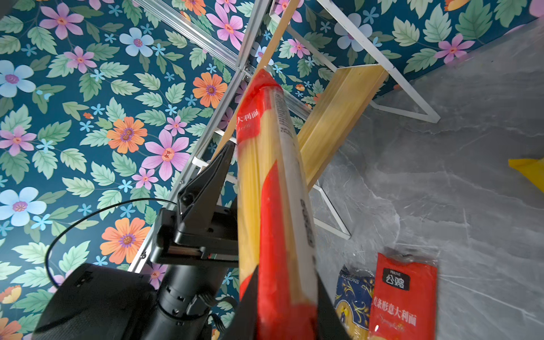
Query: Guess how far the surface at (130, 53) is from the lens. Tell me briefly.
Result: In this image, the depth of the surface at (130, 53) is roughly 0.585 m.
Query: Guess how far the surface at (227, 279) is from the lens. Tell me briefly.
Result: In this image, the depth of the surface at (227, 279) is roughly 0.644 m.
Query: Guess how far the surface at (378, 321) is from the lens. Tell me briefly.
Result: In this image, the depth of the surface at (378, 321) is roughly 0.063 m.
